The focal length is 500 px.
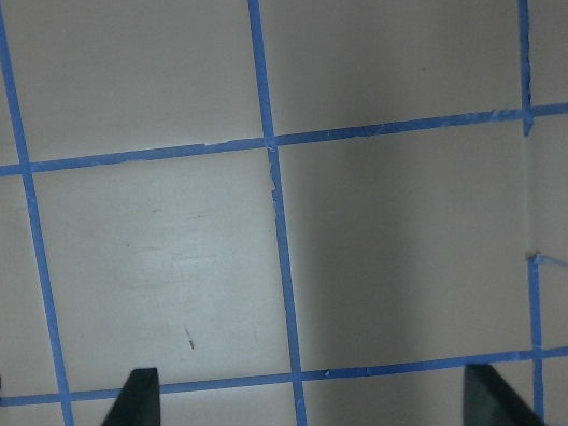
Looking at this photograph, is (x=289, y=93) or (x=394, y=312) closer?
(x=289, y=93)

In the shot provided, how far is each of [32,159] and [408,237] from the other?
0.373 meters

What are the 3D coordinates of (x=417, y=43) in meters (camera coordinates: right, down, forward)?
(0.124, -0.157, 0.461)

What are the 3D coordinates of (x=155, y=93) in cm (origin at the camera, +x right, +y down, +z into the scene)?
(-12.2, -11.4, 46.7)

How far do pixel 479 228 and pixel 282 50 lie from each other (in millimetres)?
255

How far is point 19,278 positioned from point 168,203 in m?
0.170

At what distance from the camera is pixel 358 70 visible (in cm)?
46.5

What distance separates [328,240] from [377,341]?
0.378 ft

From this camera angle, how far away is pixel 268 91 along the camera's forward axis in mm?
468

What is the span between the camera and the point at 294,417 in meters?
0.523

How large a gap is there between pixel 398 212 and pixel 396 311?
0.328 feet

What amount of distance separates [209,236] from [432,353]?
0.833 ft

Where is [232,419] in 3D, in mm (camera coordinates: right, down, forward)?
(-53, 214, 523)

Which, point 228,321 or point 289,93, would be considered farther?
point 228,321

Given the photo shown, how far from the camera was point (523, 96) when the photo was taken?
0.469 meters

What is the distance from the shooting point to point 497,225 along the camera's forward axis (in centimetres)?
49.0

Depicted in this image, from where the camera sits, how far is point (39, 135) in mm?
473

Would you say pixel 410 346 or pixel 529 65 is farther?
pixel 410 346

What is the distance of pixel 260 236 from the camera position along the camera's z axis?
19.33 inches

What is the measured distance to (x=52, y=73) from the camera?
46.3 centimetres

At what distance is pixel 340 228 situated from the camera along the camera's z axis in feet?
1.608
